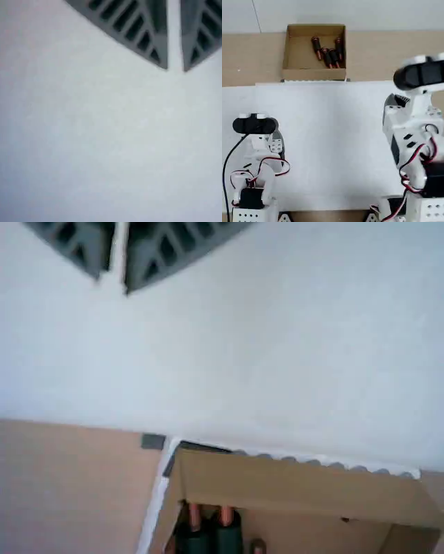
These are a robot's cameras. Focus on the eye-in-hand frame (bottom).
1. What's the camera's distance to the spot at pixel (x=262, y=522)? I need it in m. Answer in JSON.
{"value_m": 0.274}
